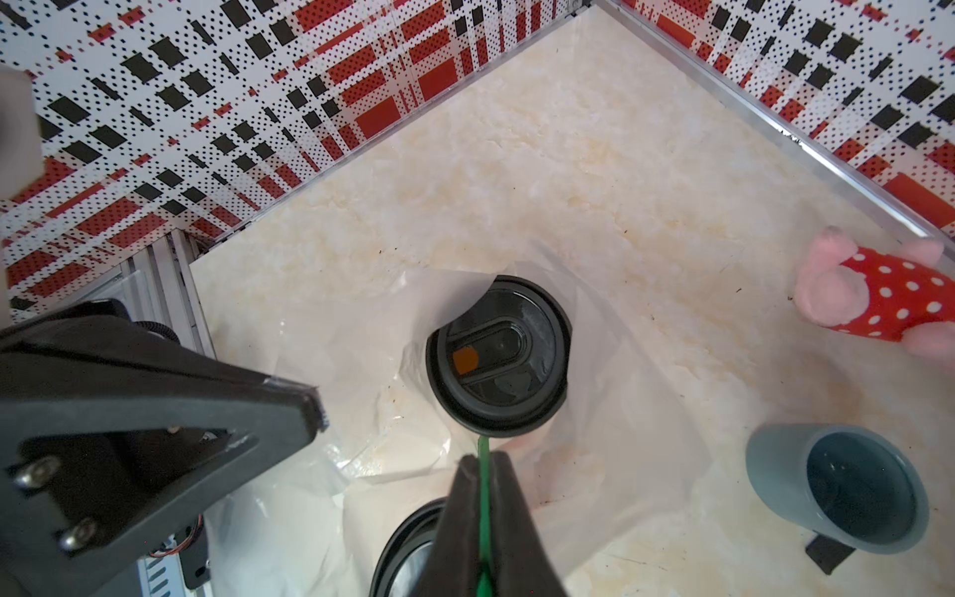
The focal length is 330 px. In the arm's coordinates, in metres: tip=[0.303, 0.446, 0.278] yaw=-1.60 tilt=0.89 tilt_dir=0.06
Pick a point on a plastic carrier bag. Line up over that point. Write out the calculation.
Plastic carrier bag: pixel (625, 408)
Where the gripper would land: (482, 484)
Error right in the picture ≈ 0.116 m
Error up in the picture ≈ 0.048 m
Picture right, in the arm's axes = (cos(yaw), sin(yaw)) = (cos(-1.60), sin(-1.60)) = (-0.029, -1.000)
Picture up, in the arm's axes = (-sin(yaw), cos(yaw)) = (1.000, -0.029)
Move = error right × picture right + error up × picture up = 0.116 × (-0.029, -1.000) + 0.048 × (1.000, -0.029) = (0.045, -0.117) m
Goal = tip + move = (0.303, 0.446) + (0.045, -0.117) = (0.348, 0.329) m
Length of the move = √(0.045² + (-0.117)²) = 0.125 m
Lined up to begin with (within 0.02 m)? 0.125 ≥ 0.02, so no
